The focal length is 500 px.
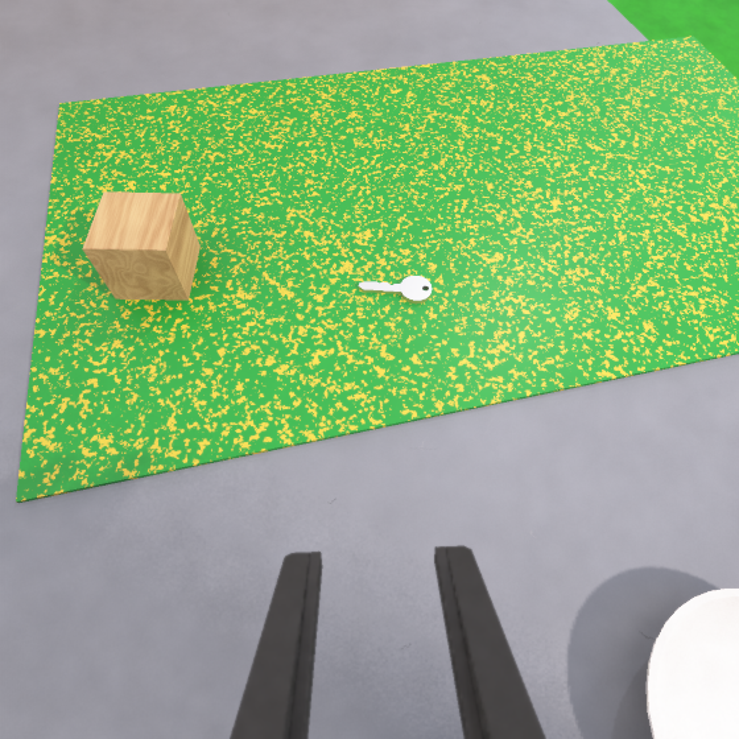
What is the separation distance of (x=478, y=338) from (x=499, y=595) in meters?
0.132

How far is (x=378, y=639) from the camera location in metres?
0.208

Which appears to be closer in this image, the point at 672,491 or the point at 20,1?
the point at 672,491

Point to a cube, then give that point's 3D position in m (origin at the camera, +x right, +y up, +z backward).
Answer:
(144, 246), at (-0.113, 0.062, -0.253)

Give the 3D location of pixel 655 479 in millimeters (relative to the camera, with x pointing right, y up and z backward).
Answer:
(140, -54, -246)

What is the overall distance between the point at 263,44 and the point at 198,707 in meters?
0.470

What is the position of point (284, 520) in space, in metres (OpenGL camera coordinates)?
(-0.039, -0.070, -0.231)

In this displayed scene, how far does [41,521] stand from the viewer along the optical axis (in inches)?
8.96

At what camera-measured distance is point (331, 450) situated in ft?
0.815

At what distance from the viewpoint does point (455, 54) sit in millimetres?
427

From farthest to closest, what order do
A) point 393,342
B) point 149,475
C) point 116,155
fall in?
1. point 116,155
2. point 393,342
3. point 149,475

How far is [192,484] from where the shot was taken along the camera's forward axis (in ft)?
0.781

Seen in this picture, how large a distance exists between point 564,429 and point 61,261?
0.991ft

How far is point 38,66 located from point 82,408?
1.061 ft

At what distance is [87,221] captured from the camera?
0.317 meters

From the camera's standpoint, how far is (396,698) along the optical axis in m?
0.198

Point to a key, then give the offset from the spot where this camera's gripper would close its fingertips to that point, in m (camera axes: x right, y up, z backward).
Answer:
(407, 288), offset (0.020, 0.088, -0.184)

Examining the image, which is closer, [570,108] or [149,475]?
[149,475]

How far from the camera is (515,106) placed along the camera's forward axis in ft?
1.277
